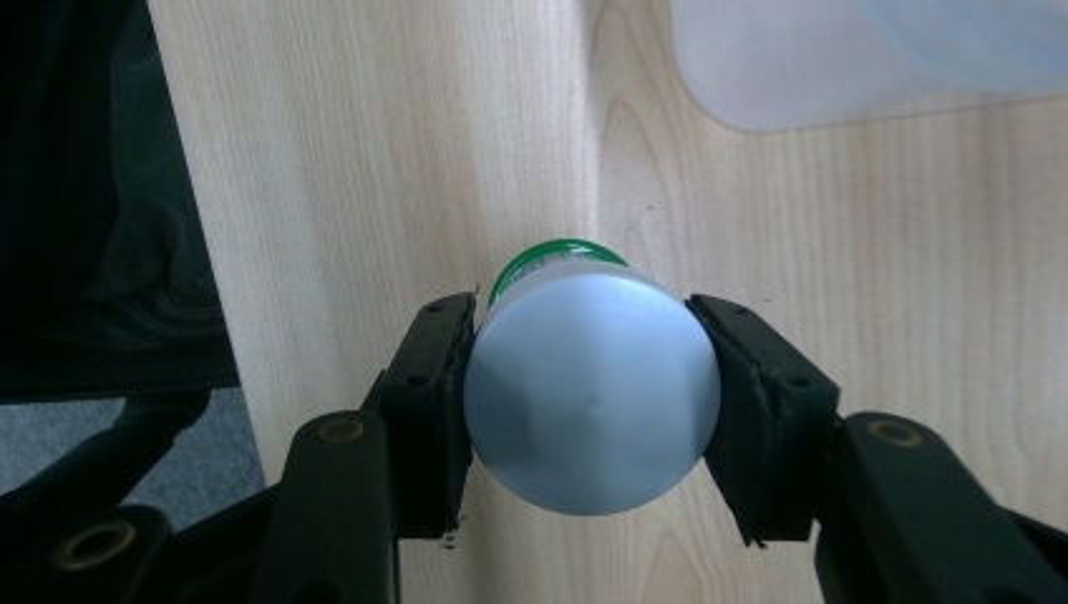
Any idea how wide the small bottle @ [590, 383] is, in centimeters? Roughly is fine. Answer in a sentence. Width-wise, the small bottle @ [590, 383] comes in at 4 cm.
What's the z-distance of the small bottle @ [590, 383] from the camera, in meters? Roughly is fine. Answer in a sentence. The estimated depth of the small bottle @ [590, 383] from the camera is 0.08 m.
